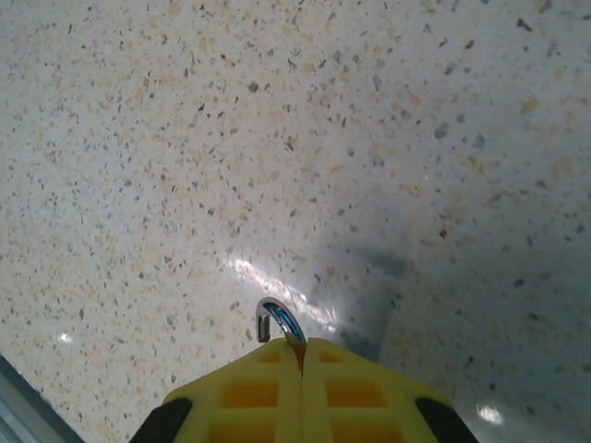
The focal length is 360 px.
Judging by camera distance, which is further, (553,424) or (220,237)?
(220,237)

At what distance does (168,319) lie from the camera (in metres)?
0.148

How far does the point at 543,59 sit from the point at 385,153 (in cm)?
4.3

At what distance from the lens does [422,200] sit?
0.331ft

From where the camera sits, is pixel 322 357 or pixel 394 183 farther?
pixel 394 183

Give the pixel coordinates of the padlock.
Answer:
[282, 321]

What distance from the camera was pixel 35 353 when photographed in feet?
0.641

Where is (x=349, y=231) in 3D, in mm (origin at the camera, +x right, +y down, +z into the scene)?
(16, 2, 111)

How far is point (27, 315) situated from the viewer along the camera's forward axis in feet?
0.643

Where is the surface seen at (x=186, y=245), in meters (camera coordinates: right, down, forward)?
(-0.043, 0.008, 0.141)

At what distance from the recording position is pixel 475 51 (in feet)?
0.302

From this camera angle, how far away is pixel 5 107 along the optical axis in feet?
0.621

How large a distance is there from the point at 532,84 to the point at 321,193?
61 millimetres

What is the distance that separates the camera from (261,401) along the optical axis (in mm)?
74

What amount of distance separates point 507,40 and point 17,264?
0.795 feet

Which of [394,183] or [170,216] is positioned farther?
[170,216]

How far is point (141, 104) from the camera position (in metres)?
0.145
